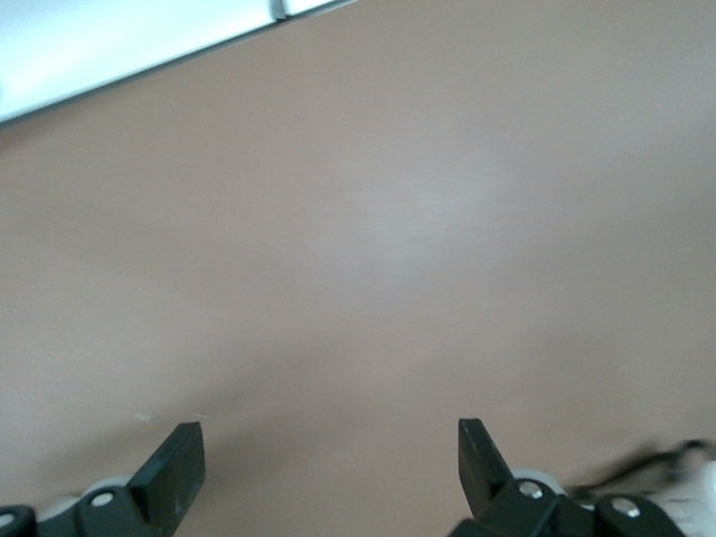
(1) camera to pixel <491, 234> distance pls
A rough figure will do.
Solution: 52 cm
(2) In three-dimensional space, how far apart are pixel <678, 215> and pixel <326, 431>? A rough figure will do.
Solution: 51 cm
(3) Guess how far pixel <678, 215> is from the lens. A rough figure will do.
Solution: 54 cm
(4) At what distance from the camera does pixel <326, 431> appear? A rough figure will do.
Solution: 50 cm
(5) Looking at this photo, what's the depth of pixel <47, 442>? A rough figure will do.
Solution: 48 cm
